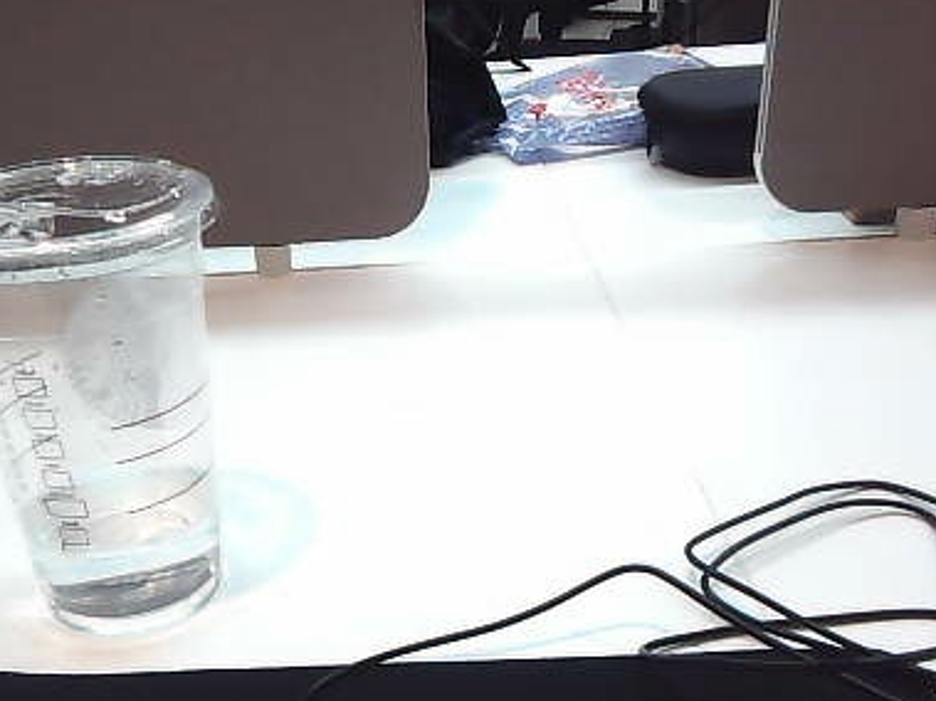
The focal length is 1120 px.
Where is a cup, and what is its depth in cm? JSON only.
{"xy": [60, 257], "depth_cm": 31.7}
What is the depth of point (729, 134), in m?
0.854
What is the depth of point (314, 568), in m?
0.429
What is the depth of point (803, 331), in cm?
59.9
